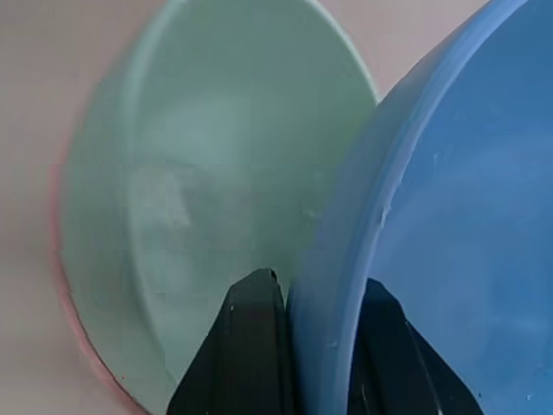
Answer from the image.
Query: Give the depth of the spot at pixel column 471, row 269 relative to the camera. Round it.
Result: ~13 centimeters
Query: depth from camera for the spot at pixel column 479, row 336
Round it.
Result: ~14 centimeters
Query: Work out how far the spot at pixel column 304, row 318 is from the camera's viewpoint. Round it.
Result: ~7 centimeters
